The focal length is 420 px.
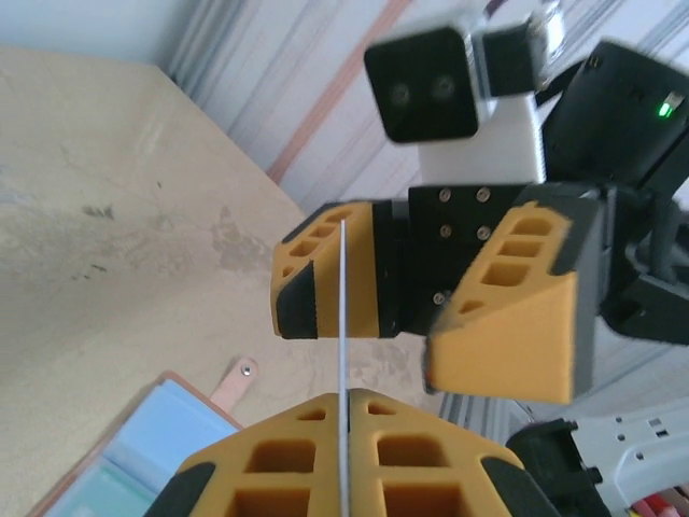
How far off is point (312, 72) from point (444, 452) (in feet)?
2.359

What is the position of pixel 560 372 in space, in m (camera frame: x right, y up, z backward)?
(0.054, -0.028, -0.101)

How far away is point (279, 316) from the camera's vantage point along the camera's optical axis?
0.434 ft

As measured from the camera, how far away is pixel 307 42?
0.687m

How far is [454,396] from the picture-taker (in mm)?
605

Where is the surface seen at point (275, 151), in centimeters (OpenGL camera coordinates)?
(-11.8, 18.9, -76.2)

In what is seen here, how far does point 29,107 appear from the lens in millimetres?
459

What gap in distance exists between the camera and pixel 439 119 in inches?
6.17

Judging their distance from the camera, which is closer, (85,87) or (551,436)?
(551,436)

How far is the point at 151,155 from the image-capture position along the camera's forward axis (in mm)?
538

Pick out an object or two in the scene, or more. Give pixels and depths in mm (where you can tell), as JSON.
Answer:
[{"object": "card holder", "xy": [129, 452], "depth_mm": 283}, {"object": "held card", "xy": [342, 323]}]

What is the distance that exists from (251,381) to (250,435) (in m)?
0.346

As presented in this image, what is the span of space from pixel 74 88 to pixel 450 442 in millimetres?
633

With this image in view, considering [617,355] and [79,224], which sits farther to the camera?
[617,355]

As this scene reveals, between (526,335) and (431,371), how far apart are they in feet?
0.079

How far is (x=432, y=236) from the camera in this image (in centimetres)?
17.7

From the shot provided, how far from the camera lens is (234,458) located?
65 mm

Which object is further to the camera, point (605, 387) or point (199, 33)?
point (199, 33)
